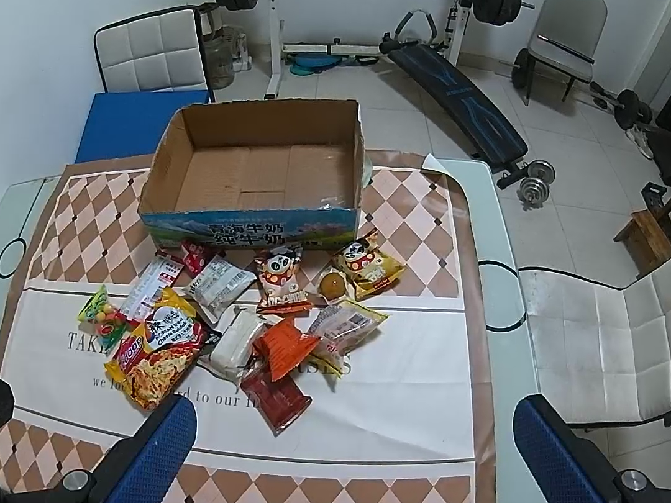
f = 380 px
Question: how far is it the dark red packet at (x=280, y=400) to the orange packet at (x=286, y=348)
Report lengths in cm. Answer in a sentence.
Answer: The Euclidean distance from the dark red packet at (x=280, y=400) to the orange packet at (x=286, y=348) measures 8.0 centimeters.

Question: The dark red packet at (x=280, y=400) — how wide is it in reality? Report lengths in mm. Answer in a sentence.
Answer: In reality, the dark red packet at (x=280, y=400) is 96 millimeters wide.

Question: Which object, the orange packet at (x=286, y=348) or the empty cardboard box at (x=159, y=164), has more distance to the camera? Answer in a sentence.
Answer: Between the orange packet at (x=286, y=348) and the empty cardboard box at (x=159, y=164), the object deeper in the scene is the empty cardboard box.

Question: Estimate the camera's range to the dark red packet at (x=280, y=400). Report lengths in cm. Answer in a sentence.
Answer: Seen from the camera, the dark red packet at (x=280, y=400) lies at a depth of 51.9 centimeters.

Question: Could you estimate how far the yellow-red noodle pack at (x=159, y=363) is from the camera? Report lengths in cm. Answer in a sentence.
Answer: The depth of the yellow-red noodle pack at (x=159, y=363) is 50.3 centimeters.

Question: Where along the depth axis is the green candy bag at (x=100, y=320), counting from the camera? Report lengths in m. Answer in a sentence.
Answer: The green candy bag at (x=100, y=320) sits 0.530 meters from the camera.

